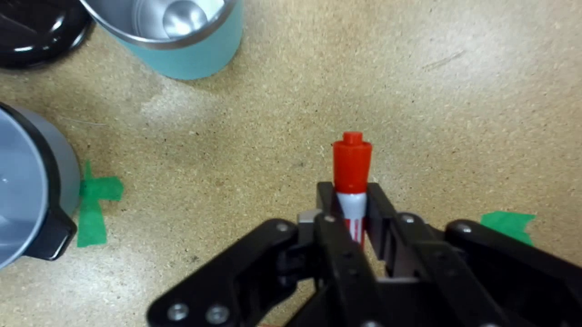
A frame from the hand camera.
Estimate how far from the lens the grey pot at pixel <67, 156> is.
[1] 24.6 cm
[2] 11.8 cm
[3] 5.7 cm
[1] 24.6 cm
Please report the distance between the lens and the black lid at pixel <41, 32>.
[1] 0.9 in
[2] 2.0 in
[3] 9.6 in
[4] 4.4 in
[3] 9.6 in
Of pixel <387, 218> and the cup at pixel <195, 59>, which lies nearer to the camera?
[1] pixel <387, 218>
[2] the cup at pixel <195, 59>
[1] pixel <387, 218>
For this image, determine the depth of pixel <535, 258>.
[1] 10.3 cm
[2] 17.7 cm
[1] 10.3 cm
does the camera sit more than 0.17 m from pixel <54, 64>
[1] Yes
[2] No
[1] Yes
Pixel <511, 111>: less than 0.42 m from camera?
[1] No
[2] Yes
[2] Yes
